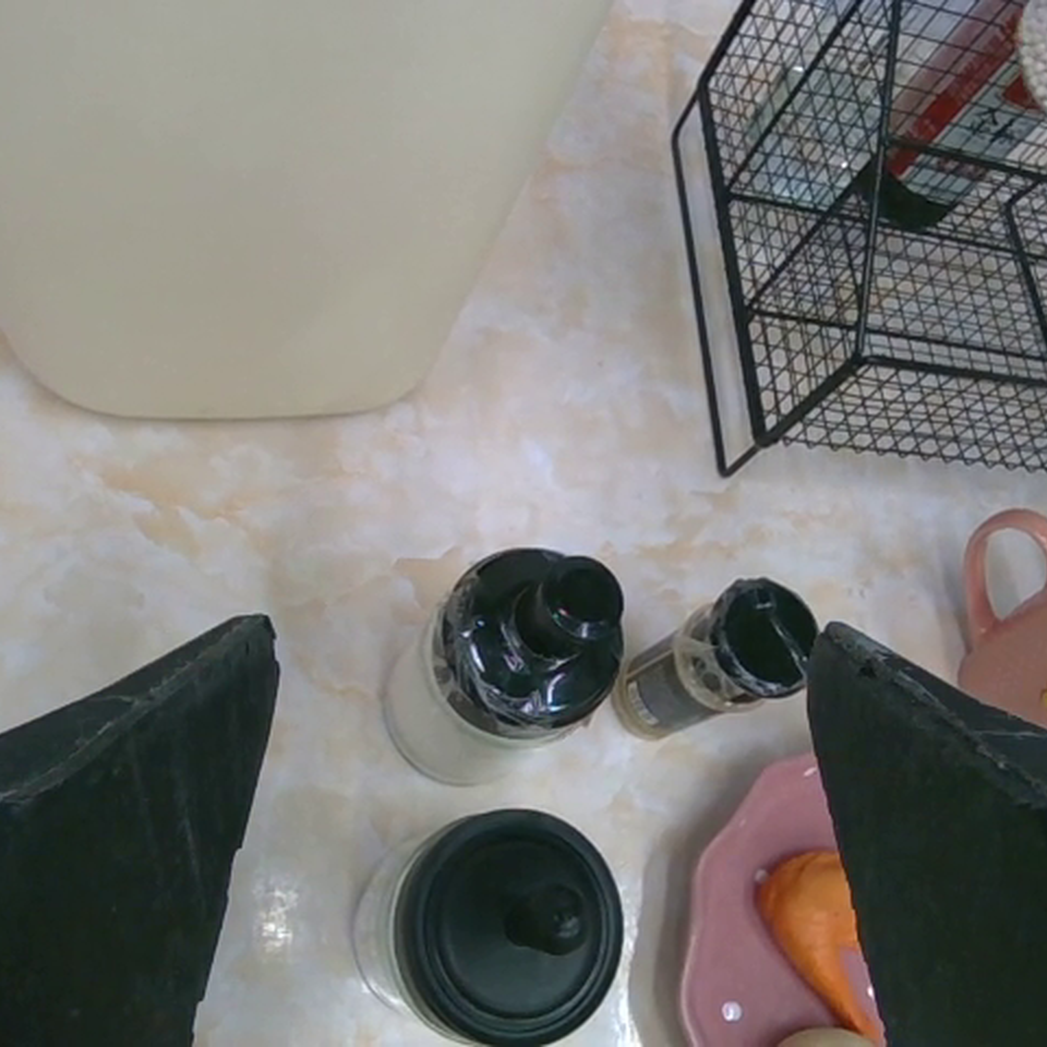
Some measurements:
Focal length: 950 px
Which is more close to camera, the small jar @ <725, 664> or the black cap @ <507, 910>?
The black cap.

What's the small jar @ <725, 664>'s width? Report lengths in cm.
3.6 centimeters.

